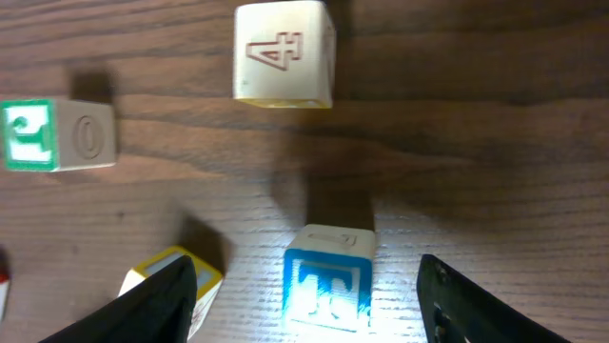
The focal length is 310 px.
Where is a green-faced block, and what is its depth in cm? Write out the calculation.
Pixel: (58, 131)
Endpoints: (56, 100), (59, 170)
Span in the image = sqrt((59 - 56)^2 + (170 - 100)^2) = 70 px
Actual span: about 2.8 cm
Distance = focal length * actual span / span in the image = 310 * 2.8 / 70 = 12.4 cm
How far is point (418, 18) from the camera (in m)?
0.114
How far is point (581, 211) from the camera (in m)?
0.107
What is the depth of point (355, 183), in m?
0.126
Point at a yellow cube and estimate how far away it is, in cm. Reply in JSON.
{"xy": [207, 275], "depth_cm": 13.9}
